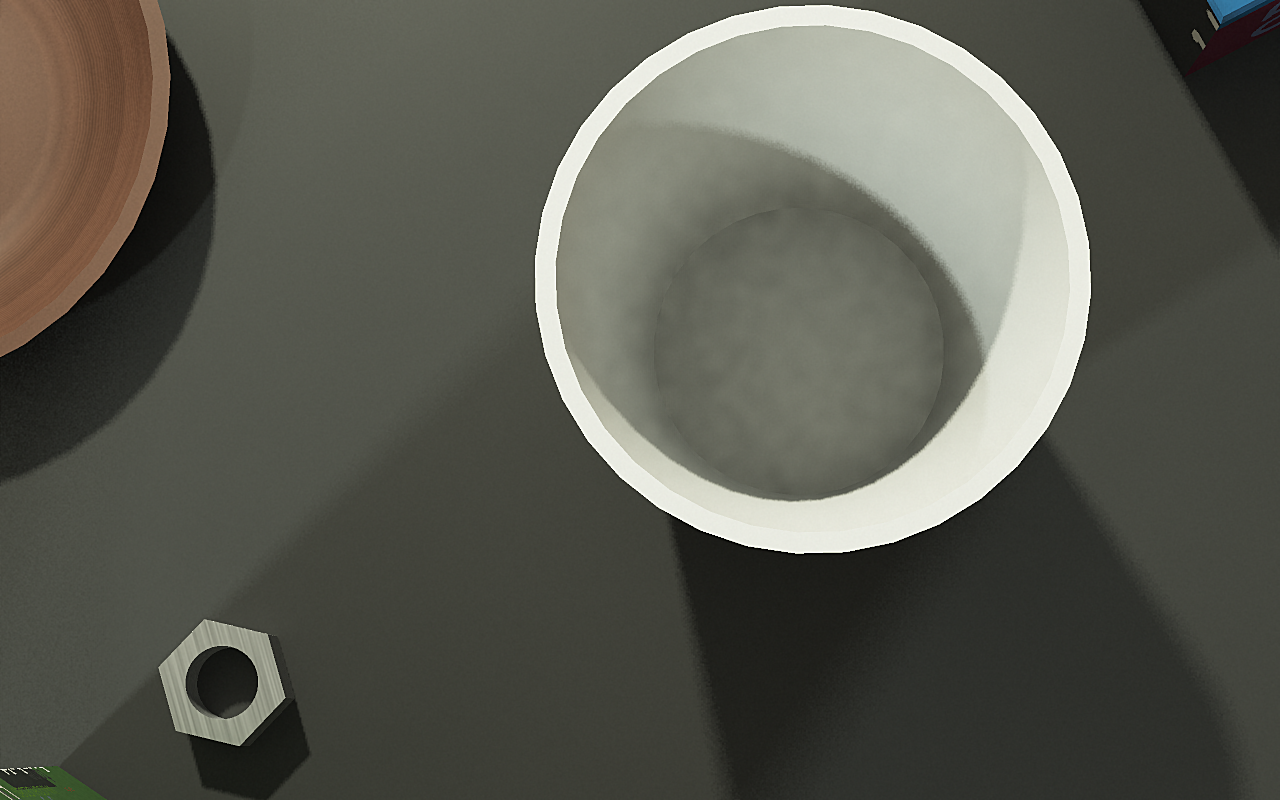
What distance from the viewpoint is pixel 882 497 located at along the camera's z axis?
1.394 feet

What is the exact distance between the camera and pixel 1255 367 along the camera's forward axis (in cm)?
47.1

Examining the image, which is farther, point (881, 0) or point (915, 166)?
point (881, 0)

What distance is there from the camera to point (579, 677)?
1.536 feet

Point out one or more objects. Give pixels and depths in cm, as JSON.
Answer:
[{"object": "nut", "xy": [186, 678], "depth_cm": 46.1}]

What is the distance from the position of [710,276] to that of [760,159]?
31mm

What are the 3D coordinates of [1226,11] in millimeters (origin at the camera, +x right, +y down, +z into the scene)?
(94, -62, 440)

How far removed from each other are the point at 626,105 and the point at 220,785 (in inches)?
5.81

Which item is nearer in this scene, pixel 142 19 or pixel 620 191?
pixel 620 191

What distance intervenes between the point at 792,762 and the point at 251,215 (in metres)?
0.134

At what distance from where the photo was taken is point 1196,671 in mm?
465

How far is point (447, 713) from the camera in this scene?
0.468 metres

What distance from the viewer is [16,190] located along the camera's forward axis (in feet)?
1.566

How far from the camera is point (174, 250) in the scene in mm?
479

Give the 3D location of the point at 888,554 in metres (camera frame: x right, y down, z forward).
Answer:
(0.043, 0.026, 0.469)

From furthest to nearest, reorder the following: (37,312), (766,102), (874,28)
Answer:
(37,312), (766,102), (874,28)

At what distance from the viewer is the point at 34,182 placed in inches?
18.79

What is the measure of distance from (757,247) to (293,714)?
11.3 cm
